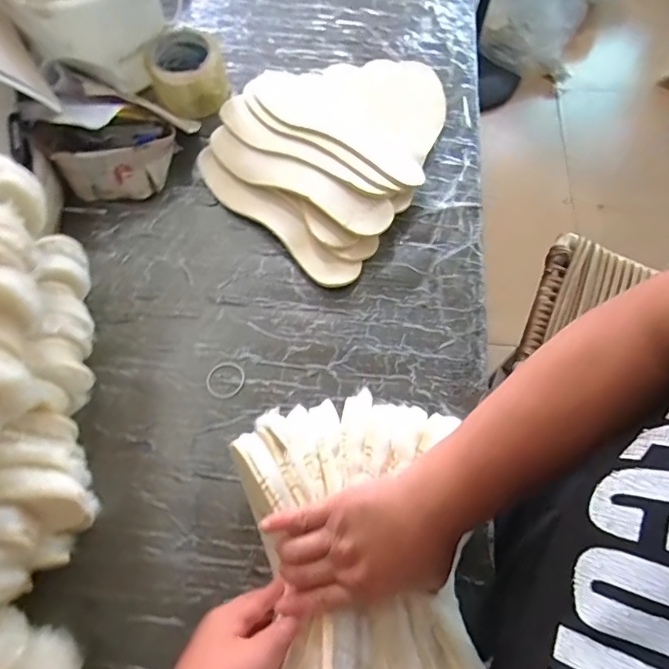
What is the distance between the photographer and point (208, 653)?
34.2 cm

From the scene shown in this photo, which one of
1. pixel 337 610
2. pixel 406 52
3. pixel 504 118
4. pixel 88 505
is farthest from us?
pixel 504 118

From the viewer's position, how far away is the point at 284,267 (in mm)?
618

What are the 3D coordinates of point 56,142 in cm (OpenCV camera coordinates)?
(-35.5, -24.4, 62.6)

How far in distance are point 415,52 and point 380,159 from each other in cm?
25.8

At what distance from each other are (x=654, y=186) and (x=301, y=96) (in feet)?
4.972

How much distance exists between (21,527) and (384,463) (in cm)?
28.9

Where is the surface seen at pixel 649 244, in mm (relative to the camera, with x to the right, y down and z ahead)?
(1050, -300, 1710)

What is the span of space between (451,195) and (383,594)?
0.482 m

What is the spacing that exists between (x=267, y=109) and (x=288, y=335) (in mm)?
318

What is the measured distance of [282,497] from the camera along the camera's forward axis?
412 mm

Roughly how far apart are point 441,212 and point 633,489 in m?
0.468

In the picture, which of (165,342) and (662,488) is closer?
(662,488)

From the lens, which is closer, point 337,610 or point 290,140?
point 337,610

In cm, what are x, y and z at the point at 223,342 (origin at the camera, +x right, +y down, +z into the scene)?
(-13.0, 1.0, 57.9)

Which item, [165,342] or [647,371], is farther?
[165,342]

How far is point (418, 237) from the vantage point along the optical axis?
0.630 metres

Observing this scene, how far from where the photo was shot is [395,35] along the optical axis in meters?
0.776

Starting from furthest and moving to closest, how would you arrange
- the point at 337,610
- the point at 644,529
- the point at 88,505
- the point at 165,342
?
1. the point at 165,342
2. the point at 88,505
3. the point at 337,610
4. the point at 644,529

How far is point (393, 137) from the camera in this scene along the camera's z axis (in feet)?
2.129

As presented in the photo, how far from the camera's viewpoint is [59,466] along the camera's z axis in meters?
0.417

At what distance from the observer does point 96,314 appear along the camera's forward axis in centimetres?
58.6

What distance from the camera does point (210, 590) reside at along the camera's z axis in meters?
0.473
